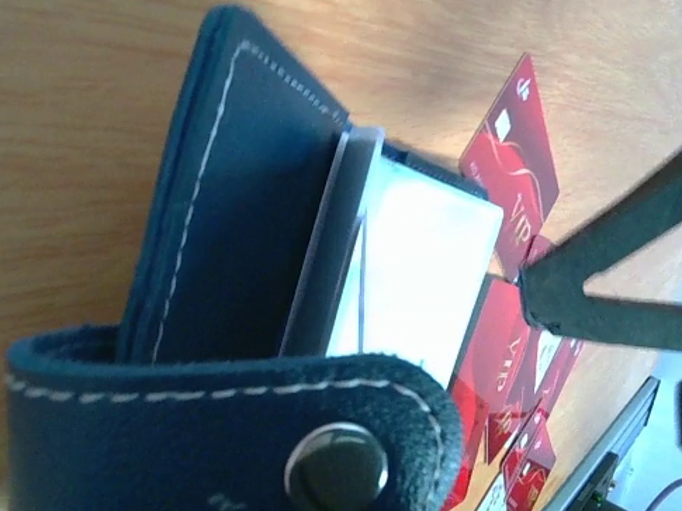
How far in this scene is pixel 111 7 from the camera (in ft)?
0.29

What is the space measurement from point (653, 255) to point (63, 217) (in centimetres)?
50.5

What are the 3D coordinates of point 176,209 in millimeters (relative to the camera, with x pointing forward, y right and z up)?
(64, -19, 5)

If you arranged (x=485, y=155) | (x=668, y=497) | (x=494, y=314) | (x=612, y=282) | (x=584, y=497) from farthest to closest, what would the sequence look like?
(x=668, y=497) → (x=584, y=497) → (x=612, y=282) → (x=494, y=314) → (x=485, y=155)

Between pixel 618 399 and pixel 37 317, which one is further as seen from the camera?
pixel 618 399

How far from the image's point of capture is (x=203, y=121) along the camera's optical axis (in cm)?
6.4

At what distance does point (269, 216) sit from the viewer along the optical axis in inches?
3.37

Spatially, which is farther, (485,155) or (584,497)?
(584,497)

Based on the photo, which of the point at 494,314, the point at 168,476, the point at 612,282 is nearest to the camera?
the point at 168,476

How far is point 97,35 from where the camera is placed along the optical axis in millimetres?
89

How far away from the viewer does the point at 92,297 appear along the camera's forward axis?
100 millimetres

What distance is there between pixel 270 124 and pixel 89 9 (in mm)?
36

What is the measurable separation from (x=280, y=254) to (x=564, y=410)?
1.204 feet

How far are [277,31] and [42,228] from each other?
6.0 centimetres

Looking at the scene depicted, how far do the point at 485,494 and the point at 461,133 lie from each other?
0.719 feet

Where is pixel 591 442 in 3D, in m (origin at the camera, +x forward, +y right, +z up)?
(0.511, 0.238, -0.178)

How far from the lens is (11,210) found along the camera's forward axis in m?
0.09

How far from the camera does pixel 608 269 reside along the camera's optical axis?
127 millimetres

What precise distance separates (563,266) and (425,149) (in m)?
0.06

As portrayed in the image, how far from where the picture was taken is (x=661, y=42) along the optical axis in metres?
0.32

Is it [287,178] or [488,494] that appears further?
[488,494]

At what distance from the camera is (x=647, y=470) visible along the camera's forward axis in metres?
0.78

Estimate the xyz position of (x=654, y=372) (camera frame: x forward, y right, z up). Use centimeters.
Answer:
(74.3, 43.4, -16.1)
